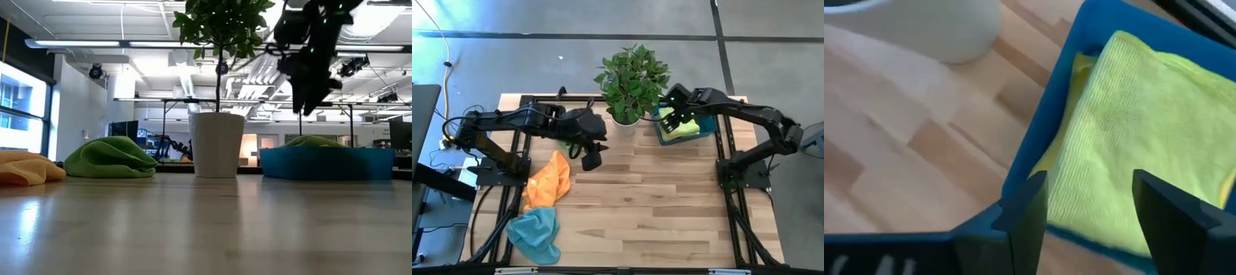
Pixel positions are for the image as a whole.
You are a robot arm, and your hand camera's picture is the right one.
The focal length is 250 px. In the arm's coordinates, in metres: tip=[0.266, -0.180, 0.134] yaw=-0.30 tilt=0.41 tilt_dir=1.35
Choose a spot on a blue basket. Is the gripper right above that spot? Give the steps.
Blue basket: pixel (1044, 121)
Where the gripper would land: (1086, 169)
Error right in the image ~ -0.032 m
Error up in the image ~ 0.036 m
Image right, in the arm's axes = (cos(yaw), sin(yaw)) = (cos(-0.30), sin(-0.30)) = (0.955, -0.296)
Image up, in the arm's axes = (-sin(yaw), cos(yaw)) = (0.296, 0.955)
Move = error right * image right + error up * image up = -0.032 * (0.955, -0.296) + 0.036 * (0.296, 0.955) = (-0.020, 0.044) m
New position = tip + move = (0.266, -0.180) + (-0.020, 0.044) = (0.246, -0.136) m
Distance to move = sqrt((-0.020)**2 + 0.044**2) = 0.048 m
Lined up (within 0.02 m)? 0.048 >= 0.02, so no
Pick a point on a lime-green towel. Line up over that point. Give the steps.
Lime-green towel: pixel (1156, 130)
Where the gripper would land: (1086, 169)
Error right in the image ~ 0.053 m
Error up in the image ~ 0.027 m
Image right, in the arm's axes = (cos(yaw), sin(yaw)) = (cos(-0.30), sin(-0.30)) = (0.955, -0.296)
Image up, in the arm's axes = (-sin(yaw), cos(yaw)) = (0.296, 0.955)
Move = error right * image right + error up * image up = 0.053 * (0.955, -0.296) + 0.027 * (0.296, 0.955) = (0.059, 0.010) m
New position = tip + move = (0.266, -0.180) + (0.059, 0.010) = (0.325, -0.170) m
Distance to move = sqrt(0.059**2 + 0.010**2) = 0.060 m
Lined up before the move (within 0.02 m)? 0.060 >= 0.02, so no
